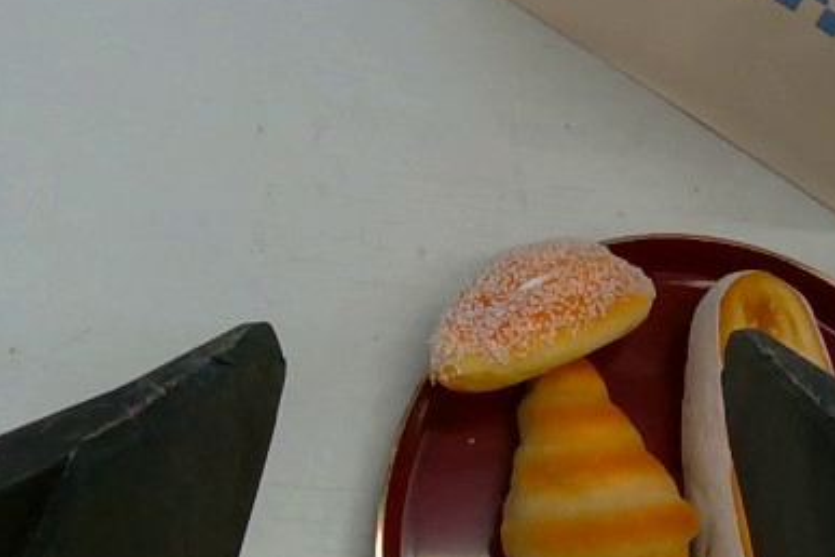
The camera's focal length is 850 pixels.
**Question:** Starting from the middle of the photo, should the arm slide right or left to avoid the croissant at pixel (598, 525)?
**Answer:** Left.

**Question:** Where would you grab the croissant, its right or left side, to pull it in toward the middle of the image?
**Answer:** Left.

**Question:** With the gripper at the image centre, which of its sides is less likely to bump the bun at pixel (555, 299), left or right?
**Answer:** Left.

